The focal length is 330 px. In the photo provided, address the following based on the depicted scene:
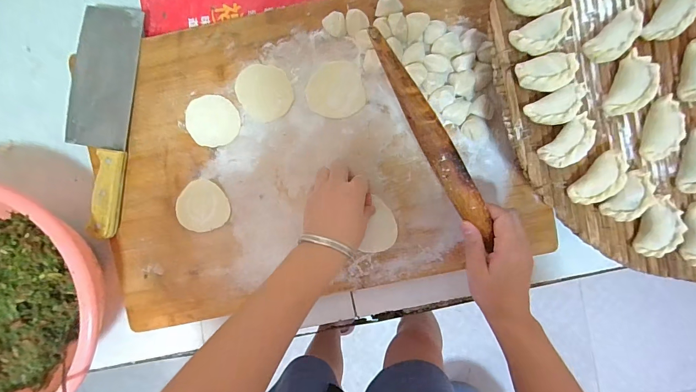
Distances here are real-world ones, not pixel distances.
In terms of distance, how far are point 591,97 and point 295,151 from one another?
32.0 centimetres

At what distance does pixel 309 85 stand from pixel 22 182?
0.400 m

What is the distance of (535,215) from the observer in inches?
16.72

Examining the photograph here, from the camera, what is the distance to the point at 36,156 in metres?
0.449

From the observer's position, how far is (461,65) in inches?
15.74

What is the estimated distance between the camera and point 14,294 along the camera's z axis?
1.313 feet

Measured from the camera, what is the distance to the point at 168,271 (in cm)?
43.2

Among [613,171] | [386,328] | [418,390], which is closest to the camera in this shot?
[613,171]

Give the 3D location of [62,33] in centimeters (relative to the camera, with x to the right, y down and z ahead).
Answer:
(-37.3, -21.2, 43.3)

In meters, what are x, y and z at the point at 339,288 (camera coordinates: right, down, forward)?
(-0.011, 0.120, 0.431)

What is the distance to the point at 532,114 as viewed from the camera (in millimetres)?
309

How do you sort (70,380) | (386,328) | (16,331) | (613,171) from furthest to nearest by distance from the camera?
1. (386,328)
2. (16,331)
3. (70,380)
4. (613,171)

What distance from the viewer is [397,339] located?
0.747 metres

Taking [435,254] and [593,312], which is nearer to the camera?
[435,254]

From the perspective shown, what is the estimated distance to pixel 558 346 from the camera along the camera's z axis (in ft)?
3.839

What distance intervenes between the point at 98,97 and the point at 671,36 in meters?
0.617

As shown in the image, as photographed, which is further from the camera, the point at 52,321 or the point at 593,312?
the point at 593,312

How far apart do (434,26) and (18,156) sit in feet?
1.866

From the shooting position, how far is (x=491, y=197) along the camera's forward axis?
1.390 ft

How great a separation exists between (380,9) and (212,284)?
406 mm

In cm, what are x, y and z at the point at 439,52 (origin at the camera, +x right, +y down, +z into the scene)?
(11.2, -17.6, 40.6)

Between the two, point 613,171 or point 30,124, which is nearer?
point 613,171

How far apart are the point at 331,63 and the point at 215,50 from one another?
0.482 feet
